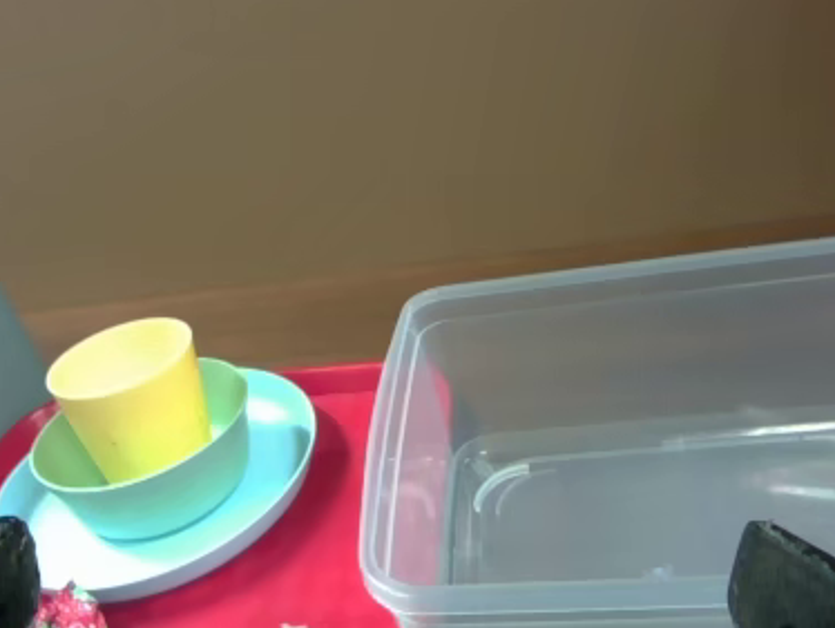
Operator: Is the yellow cup too wide to go between the gripper's fingers at their full opening of 3 centimetres?
Robot: Yep
Operator: To move the small pale blue bowl at (135, 510) onto the spot where the yellow cup at (126, 381) is, which way and how far in camera left/right, up/down and forward/back? A rough figure will do.
Robot: 0 centimetres to the left, 6 centimetres up, 0 centimetres forward
